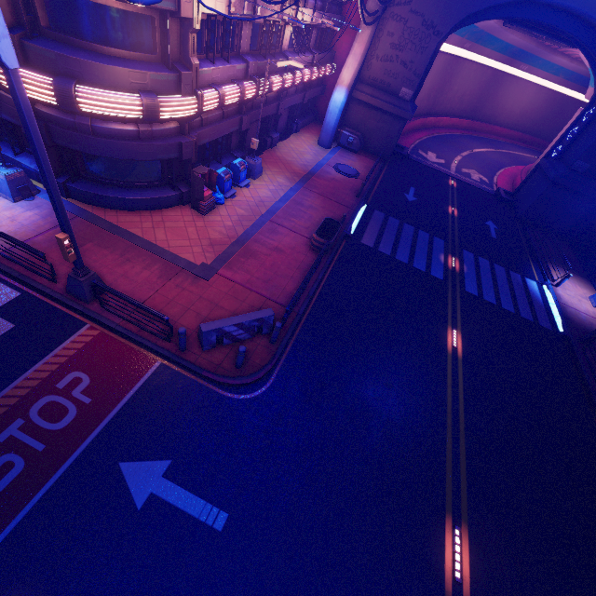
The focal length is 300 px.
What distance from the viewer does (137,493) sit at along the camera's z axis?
7.00 m

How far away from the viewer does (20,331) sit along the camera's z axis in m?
8.74

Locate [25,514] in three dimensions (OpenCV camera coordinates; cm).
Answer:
(-575, 457, 629)

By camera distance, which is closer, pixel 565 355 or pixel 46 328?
pixel 46 328

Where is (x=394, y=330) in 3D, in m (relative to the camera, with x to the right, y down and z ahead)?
(4.17, 1.39, 12.88)

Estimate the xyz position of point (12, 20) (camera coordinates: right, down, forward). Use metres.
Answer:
(-8.60, -8.35, 8.98)

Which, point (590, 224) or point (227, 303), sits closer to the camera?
point (227, 303)

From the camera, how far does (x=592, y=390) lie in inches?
525

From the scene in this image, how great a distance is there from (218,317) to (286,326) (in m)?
2.50

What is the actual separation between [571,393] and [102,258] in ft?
66.4

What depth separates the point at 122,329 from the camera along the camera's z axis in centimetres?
942

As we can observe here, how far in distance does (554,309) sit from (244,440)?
1894 cm

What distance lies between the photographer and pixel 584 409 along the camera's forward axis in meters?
12.7

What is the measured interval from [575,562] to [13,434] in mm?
15413

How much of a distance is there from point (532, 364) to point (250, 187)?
16.9 m

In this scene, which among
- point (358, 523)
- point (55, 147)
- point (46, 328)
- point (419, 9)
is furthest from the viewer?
point (419, 9)

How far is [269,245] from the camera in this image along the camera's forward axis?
560 inches

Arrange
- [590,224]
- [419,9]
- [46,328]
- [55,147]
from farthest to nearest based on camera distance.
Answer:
[590,224]
[419,9]
[55,147]
[46,328]

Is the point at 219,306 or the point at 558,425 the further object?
the point at 558,425

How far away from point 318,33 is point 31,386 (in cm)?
2790

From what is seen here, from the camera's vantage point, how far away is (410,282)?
612 inches

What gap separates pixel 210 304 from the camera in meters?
11.0

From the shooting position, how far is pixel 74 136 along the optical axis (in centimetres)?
1083
